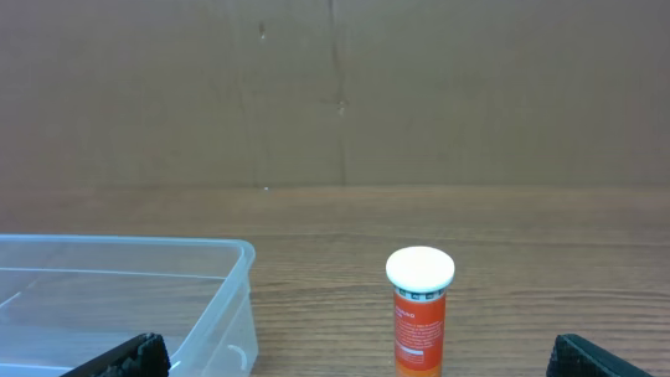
**Question:** Is the container at x=62, y=294 leftward or rightward of the gripper?
**Answer:** Easy: left.

**Question:** Tool tip moves 6 inches along its heading. Still short of the container at x=62, y=294 afterwards? (yes/no)
**Answer:** Yes

